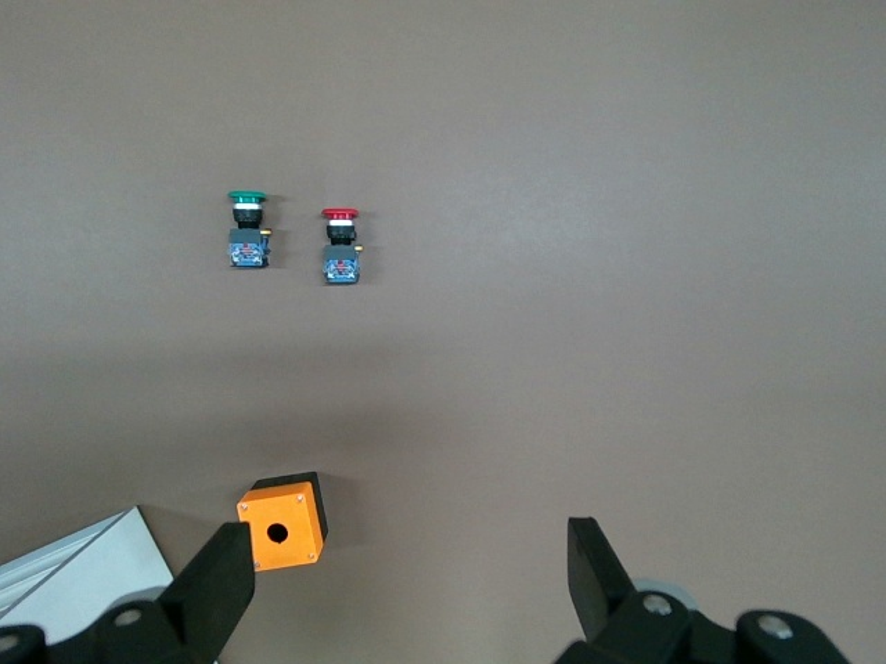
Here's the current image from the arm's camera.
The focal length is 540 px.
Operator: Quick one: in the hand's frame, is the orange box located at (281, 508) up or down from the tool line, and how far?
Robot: In the gripper's own frame, the vertical correction needed to align with the orange box located at (281, 508) is 7 inches down.
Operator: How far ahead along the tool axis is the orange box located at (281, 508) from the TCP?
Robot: Only counting the approach direction, the orange box is forward of the fingertip plane by 15 inches.
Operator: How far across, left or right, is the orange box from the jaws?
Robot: The side offset from the fingertips to the orange box works out to 6 inches left.
